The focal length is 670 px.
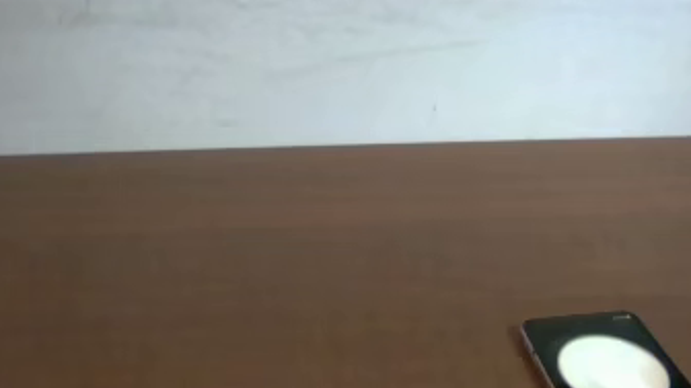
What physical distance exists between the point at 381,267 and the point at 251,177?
17.2 cm

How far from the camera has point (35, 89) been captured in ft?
1.915

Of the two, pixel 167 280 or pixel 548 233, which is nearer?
pixel 167 280

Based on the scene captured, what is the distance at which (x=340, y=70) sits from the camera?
59.7 cm

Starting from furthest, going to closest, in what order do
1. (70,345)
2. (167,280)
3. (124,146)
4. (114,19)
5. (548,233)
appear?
(124,146) → (114,19) → (548,233) → (167,280) → (70,345)

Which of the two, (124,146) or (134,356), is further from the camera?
(124,146)

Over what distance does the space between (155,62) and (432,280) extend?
31.6 cm

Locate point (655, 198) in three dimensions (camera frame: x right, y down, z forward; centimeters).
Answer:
(24.9, 0.3, 53.2)

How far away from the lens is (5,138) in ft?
1.968

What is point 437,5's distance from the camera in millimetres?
577

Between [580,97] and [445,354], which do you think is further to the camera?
[580,97]

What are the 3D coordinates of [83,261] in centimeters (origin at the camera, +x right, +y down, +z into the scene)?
(-17.5, 4.6, 44.7)

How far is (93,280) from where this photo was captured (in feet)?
1.401

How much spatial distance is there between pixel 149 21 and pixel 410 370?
37.6 cm

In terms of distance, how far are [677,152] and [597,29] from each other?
5.42 inches

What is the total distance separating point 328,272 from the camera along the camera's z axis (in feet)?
1.423

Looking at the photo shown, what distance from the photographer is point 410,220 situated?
496 millimetres

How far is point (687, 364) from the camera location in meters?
0.352

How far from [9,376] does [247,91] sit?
32.7 centimetres

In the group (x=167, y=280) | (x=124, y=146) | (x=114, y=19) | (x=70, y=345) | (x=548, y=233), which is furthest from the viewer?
(x=124, y=146)

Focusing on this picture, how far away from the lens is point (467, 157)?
1.978ft

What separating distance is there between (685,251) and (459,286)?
0.170 meters

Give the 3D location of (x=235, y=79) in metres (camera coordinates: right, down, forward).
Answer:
(-0.096, -0.100, 0.594)
